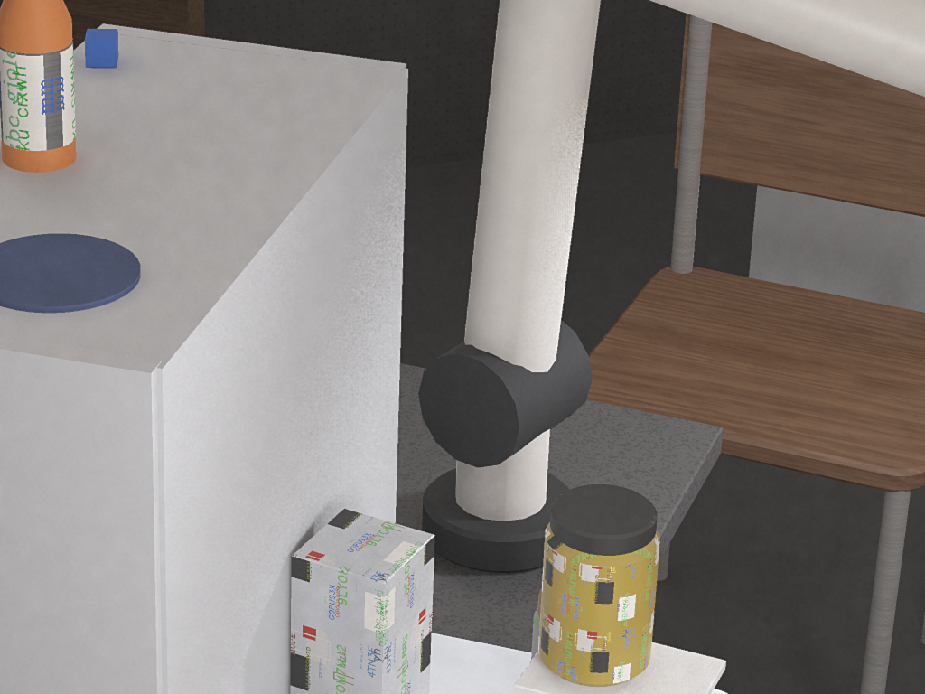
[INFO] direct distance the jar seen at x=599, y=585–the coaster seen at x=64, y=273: 39 centimeters
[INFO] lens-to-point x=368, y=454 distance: 195 centimeters
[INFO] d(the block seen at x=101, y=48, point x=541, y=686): 54 centimeters
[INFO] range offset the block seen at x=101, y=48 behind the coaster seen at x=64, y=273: 30 centimeters
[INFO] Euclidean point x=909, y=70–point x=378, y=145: 39 centimeters
